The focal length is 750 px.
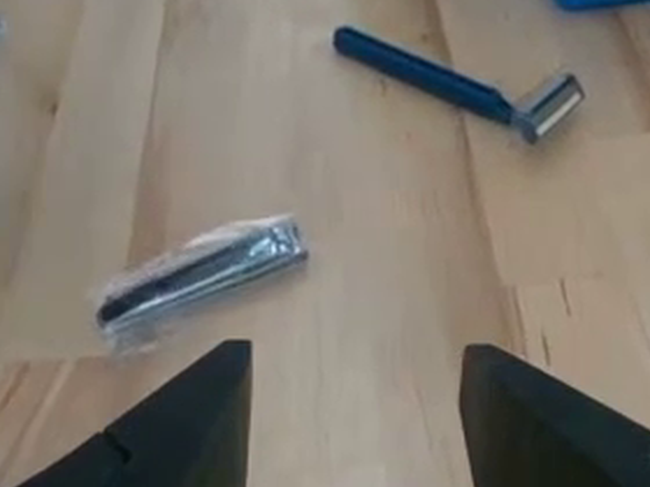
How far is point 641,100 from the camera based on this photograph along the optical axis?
31.2cm

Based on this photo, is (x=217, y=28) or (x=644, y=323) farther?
(x=217, y=28)

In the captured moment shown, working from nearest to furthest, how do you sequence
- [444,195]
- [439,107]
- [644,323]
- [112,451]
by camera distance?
[112,451]
[644,323]
[444,195]
[439,107]

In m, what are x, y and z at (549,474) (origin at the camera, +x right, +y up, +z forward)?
(0.023, -0.024, 0.078)

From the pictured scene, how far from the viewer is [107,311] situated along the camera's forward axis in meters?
0.270

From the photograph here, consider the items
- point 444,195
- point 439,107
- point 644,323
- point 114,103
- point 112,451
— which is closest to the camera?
point 112,451

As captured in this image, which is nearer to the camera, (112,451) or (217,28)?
(112,451)

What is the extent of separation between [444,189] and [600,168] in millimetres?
60

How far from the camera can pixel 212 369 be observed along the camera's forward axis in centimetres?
9.3

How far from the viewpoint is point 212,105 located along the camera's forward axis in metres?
0.340

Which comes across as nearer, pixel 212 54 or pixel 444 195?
pixel 444 195

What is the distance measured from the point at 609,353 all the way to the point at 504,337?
0.033 metres

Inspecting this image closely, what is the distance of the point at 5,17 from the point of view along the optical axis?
40.3 cm

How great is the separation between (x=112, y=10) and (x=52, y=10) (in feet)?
0.120

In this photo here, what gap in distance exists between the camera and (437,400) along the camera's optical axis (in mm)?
243

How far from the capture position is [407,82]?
0.333 metres

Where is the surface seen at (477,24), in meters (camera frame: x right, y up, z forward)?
(0.070, 0.102, 0.353)

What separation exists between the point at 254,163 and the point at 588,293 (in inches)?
5.54

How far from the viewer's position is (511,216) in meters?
0.283

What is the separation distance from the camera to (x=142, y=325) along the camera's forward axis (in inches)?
10.64

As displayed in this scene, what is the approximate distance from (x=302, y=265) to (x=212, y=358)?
181mm

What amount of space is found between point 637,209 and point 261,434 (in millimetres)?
158

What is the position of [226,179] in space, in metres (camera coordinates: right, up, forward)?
(-0.041, 0.026, 0.311)
